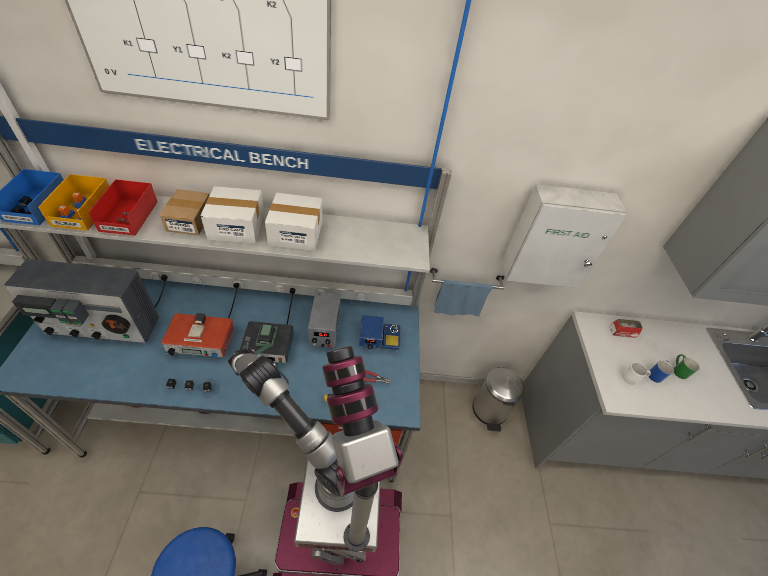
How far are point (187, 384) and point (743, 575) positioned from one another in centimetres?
325.5

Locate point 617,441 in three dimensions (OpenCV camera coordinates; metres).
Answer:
(1.309, 0.860, 2.369)

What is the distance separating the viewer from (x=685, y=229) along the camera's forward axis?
1.913 m

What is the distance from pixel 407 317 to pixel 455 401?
99.9 centimetres

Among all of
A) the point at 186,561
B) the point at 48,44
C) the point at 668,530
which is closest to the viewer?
the point at 48,44

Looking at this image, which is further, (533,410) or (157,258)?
(533,410)

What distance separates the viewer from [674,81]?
148.8cm

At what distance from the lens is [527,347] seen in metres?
2.736

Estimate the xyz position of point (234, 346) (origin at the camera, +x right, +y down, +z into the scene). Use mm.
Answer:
(-738, 289, 2086)

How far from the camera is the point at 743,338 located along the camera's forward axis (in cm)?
243.6

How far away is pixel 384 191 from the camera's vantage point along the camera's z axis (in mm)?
1887

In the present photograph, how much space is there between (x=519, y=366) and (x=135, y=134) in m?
2.556

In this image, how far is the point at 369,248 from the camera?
183.7 centimetres

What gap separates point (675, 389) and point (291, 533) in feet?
6.812

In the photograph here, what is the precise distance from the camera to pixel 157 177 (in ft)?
6.182

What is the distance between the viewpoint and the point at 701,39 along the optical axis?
4.553ft

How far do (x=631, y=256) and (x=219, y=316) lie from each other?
211.4 cm

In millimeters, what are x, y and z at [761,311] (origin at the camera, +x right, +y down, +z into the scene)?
(2122, 132, 2375)

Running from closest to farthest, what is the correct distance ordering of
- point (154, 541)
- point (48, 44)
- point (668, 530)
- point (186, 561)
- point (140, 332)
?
point (48, 44) < point (186, 561) < point (140, 332) < point (154, 541) < point (668, 530)

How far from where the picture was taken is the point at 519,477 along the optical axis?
2683mm

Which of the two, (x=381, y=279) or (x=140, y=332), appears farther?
(x=381, y=279)

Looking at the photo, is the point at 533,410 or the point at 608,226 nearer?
the point at 608,226

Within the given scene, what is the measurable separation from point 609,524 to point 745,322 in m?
1.436
